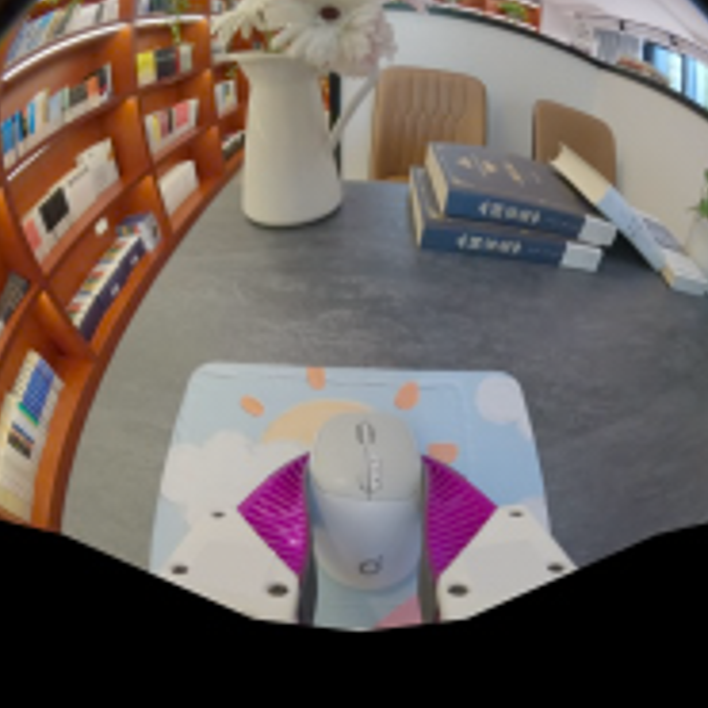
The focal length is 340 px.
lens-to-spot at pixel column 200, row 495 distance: 18.7 cm
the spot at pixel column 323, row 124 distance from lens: 30.3 cm
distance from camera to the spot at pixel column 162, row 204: 140.3 cm
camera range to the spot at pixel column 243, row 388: 23.7 cm
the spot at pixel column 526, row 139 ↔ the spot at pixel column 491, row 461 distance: 143.2 cm
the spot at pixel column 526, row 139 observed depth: 105.2 cm
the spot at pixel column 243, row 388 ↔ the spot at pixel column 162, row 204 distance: 167.8 cm
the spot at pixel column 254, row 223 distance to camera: 37.4 cm
